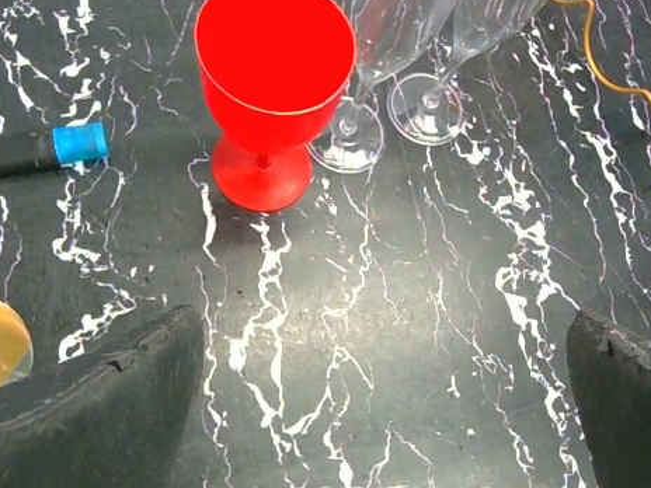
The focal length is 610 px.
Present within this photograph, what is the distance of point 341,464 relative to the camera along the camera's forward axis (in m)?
0.42

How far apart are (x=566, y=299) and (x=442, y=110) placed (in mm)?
192

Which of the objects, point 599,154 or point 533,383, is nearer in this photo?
point 533,383

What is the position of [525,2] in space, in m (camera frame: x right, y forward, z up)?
(0.120, 0.350, 0.145)

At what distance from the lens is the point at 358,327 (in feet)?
1.48

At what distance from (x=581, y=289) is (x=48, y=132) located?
42.4 centimetres

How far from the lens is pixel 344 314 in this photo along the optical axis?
0.45 meters

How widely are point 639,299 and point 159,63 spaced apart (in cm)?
44.1

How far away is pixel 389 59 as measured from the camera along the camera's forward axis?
365 millimetres

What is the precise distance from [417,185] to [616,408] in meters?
0.39

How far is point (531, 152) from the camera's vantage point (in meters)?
0.52

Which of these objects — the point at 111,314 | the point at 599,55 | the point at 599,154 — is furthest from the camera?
the point at 599,55

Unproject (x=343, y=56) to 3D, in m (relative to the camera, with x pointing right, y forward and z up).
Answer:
(0.011, 0.335, 0.103)

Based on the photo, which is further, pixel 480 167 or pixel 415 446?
pixel 480 167

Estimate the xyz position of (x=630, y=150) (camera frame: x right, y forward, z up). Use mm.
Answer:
(287, 541, 88)

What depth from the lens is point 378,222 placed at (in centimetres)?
47.8

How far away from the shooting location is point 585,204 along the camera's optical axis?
1.690 feet

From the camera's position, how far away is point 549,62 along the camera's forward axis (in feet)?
1.82

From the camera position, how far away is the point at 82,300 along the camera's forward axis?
426mm

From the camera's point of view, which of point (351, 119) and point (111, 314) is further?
point (351, 119)

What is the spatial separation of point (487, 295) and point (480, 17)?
0.697ft

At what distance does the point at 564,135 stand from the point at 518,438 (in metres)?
0.27

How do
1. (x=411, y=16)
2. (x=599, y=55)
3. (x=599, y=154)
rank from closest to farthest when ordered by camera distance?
(x=411, y=16)
(x=599, y=154)
(x=599, y=55)
